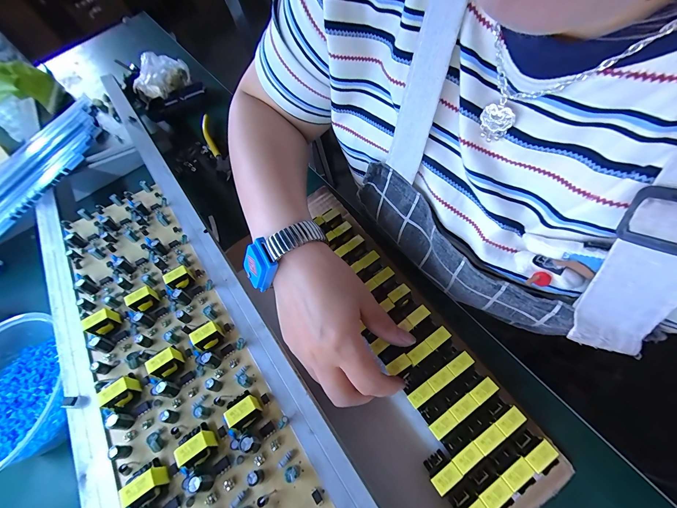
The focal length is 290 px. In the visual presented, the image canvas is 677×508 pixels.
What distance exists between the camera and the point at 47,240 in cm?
31.5

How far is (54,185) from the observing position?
0.35 metres

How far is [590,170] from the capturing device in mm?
148

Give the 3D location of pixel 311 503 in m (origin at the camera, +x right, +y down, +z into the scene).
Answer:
(-0.017, 0.155, 0.179)

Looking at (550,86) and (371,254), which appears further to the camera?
(371,254)

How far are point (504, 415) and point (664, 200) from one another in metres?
0.16

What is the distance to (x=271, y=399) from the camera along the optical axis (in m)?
0.21

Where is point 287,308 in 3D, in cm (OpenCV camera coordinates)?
(-3.9, 4.1, 21.7)

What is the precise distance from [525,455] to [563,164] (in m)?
0.19

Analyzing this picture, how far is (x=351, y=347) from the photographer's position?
193mm

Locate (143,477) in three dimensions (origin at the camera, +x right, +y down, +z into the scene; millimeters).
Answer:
(-120, 138, 177)

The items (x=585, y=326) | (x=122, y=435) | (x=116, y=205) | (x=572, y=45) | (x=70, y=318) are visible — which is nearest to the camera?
(x=572, y=45)

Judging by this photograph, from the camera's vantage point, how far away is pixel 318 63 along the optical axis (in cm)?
23.8

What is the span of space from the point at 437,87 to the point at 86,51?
1.11 meters

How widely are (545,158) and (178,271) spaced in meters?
0.29

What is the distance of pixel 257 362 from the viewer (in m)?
0.23

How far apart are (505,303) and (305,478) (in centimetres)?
18.2

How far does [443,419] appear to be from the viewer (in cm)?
21.1

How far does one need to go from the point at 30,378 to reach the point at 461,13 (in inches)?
19.53

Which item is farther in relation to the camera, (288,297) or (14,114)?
(14,114)

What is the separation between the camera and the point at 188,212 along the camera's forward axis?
31.9 centimetres

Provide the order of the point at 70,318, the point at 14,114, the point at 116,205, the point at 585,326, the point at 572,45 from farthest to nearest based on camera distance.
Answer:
the point at 14,114 → the point at 116,205 → the point at 70,318 → the point at 585,326 → the point at 572,45

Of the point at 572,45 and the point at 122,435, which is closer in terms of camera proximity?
the point at 572,45
